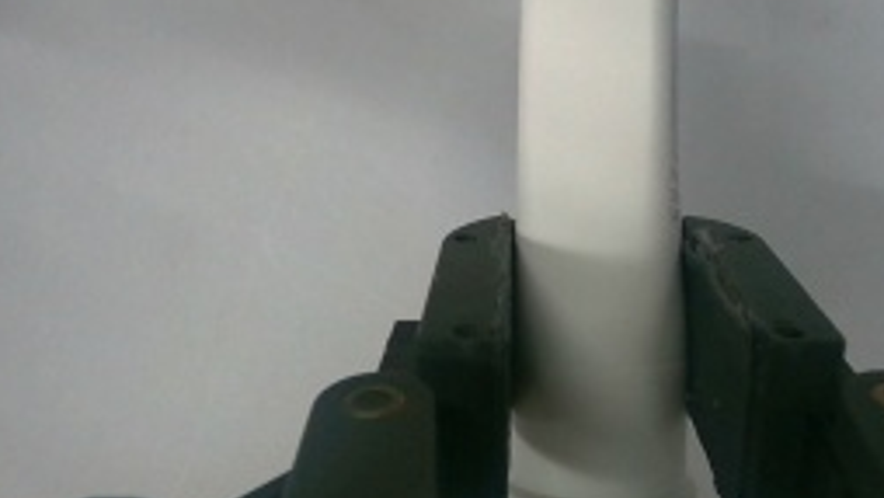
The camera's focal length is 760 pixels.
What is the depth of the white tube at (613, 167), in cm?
8.4
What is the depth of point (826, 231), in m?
0.129
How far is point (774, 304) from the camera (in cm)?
7.1
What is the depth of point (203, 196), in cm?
17.8
